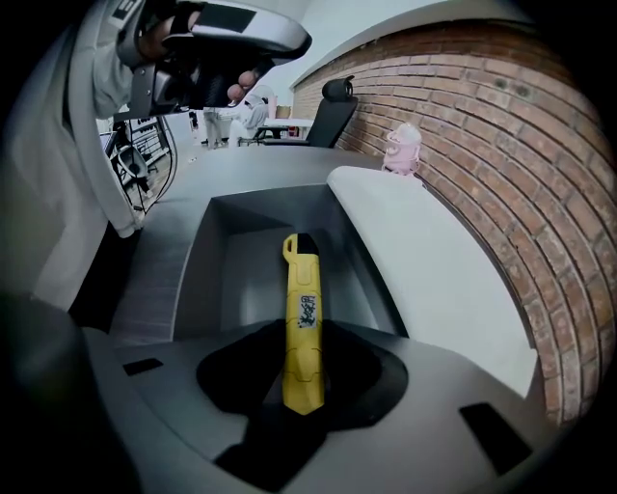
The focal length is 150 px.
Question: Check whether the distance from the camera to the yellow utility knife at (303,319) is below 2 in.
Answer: No.

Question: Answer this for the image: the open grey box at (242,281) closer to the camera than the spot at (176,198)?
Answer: Yes.

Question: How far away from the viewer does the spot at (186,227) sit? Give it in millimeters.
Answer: It's 175 mm away.

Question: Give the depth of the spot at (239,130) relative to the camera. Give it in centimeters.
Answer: Close to 187.6 cm.

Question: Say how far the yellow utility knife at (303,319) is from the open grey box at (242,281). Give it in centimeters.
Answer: Roughly 7.3 cm.

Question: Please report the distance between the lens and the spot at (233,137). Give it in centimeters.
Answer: It's roughly 199.4 cm from the lens.

